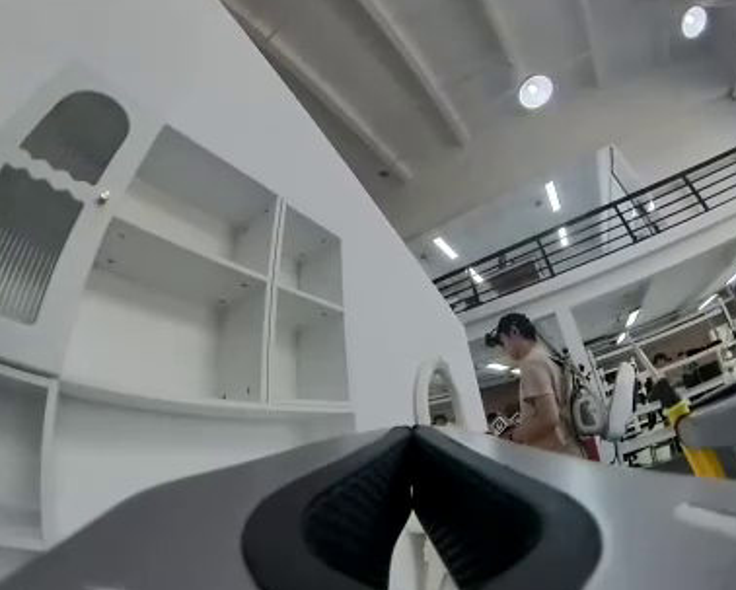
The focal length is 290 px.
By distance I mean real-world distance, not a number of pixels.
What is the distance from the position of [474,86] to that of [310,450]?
6.184m

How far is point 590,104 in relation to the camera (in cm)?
429.8

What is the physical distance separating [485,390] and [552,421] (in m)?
5.853

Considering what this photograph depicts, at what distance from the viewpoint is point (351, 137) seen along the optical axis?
17.076 ft

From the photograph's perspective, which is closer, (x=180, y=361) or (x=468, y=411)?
(x=180, y=361)

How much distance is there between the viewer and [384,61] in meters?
4.110

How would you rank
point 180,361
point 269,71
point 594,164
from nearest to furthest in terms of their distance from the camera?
1. point 180,361
2. point 269,71
3. point 594,164

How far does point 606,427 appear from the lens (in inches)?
39.95

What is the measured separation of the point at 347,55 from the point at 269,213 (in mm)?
4765

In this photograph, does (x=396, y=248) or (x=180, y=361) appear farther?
(x=396, y=248)

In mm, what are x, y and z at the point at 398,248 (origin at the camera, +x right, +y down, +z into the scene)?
(220, -350, 2166)

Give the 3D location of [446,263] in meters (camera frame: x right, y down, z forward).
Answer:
(1.629, -0.652, 5.929)

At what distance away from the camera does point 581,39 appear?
3336 mm

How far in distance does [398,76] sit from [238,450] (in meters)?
5.601

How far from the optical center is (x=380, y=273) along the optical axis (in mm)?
1791

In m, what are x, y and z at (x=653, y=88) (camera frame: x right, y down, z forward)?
(5.673, -4.294, 3.516)

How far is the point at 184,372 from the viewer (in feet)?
2.371

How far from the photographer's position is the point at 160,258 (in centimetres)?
61.9

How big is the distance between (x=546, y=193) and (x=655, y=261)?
2506 mm

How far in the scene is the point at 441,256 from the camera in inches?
234.70

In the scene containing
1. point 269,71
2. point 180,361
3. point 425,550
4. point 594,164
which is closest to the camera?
point 180,361

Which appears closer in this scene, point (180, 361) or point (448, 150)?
point (180, 361)

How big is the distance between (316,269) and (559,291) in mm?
4105
